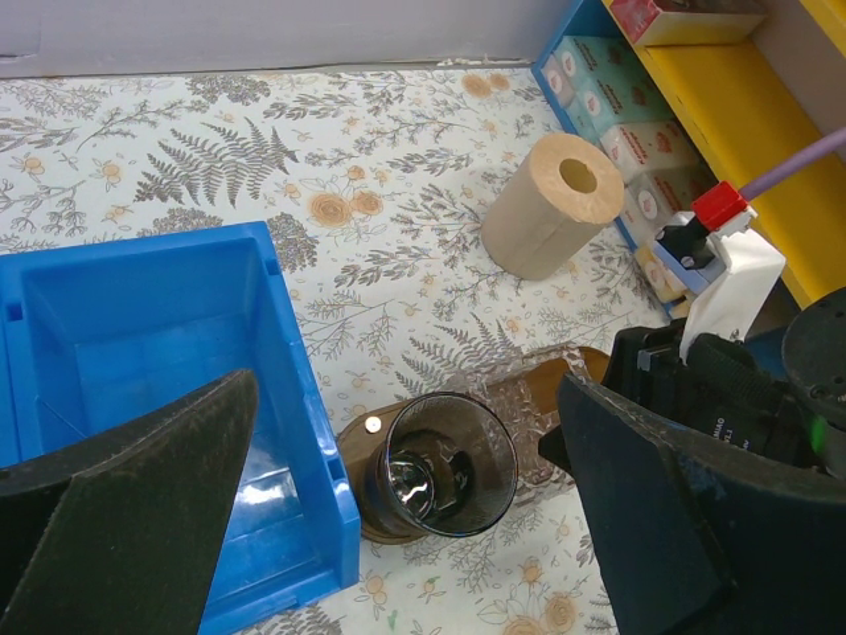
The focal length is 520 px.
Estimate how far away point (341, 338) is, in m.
0.455
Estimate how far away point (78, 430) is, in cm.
33.4
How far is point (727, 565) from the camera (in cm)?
7.1
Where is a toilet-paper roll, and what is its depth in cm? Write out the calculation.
Location: (562, 195)
Opposite edges: (495, 261), (602, 154)
Span in the image = √((602 - 495)² + (261 - 154)²) = 151 px
Real span ≈ 14.6 cm
Distance = focal length · real span / span in the image = 520 · 14.6 / 151 = 50.3 cm
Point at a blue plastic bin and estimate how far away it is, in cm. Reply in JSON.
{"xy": [119, 327], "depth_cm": 37.9}
